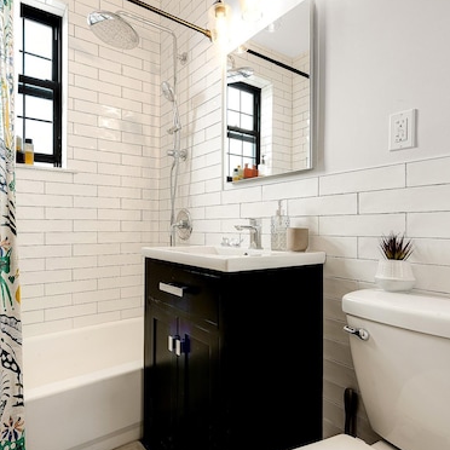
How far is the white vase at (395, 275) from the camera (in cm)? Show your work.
Opposite edges: (375, 277), (415, 277)
True size ≈ 12.2 cm
Size in pixels = 415 − 375 = 40 px
Focal length ≈ 330 px
Depth = focal length × true size / size in pixels = 330 × 12.2 / 40 = 100.6 cm
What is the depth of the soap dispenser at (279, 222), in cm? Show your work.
Opposite edges: (281, 200), (277, 251)
True size ≈ 21.6 cm
Size in pixels = √((281 − 277)² + (251 − 200)²) = 51 px
Depth = focal length × true size / size in pixels = 330 × 21.6 / 51 = 139.8 cm
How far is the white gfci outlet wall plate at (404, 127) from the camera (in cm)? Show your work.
Opposite edges: (403, 110), (402, 149)
True size ≈ 12.4 cm
Size in pixels = √((403 − 402)² + (149 − 110)²) = 39 px
Depth = focal length × true size / size in pixels = 330 × 12.4 / 39 = 104.9 cm
